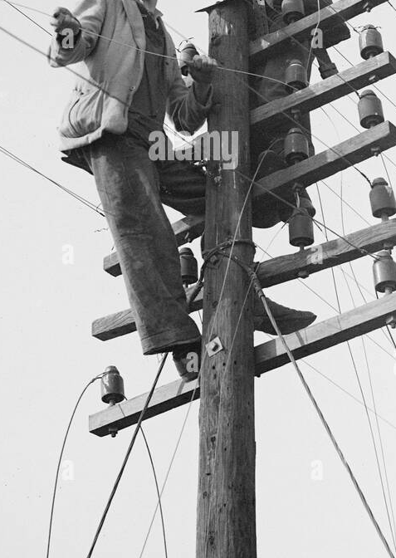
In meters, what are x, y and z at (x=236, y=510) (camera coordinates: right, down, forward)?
(0.18, 1.11, 7.16)

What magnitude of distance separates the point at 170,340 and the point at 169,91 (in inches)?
63.6

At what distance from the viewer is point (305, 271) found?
797 centimetres

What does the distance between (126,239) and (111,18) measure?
131 centimetres

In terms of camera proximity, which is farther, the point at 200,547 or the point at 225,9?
the point at 225,9

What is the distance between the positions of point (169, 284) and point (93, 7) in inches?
65.4

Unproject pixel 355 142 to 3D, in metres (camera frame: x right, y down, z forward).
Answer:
(0.85, -0.74, 7.90)

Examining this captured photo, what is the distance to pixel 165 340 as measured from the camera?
772 cm

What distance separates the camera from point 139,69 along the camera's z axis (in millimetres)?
8145

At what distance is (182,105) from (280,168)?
26.9 inches

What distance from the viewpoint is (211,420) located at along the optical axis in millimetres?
7431

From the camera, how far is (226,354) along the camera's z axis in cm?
758

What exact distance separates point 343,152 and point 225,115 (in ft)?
2.50

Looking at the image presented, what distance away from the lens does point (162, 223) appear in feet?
25.9

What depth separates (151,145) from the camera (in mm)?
8102

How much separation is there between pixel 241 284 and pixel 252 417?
0.74 m

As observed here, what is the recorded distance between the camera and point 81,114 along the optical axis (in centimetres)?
804

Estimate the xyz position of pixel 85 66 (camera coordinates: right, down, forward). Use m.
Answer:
(-0.63, -1.18, 8.10)

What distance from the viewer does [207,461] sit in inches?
289
